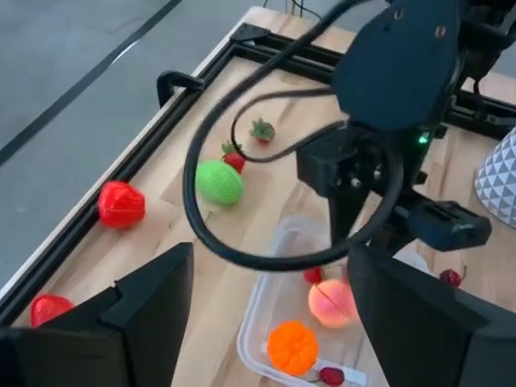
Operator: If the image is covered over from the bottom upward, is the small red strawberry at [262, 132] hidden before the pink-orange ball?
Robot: No.
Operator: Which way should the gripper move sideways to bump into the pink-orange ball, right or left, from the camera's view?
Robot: Right.
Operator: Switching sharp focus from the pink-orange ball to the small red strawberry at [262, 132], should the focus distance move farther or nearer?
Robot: Farther.
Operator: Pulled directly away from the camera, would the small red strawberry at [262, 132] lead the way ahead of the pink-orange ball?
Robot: Yes.
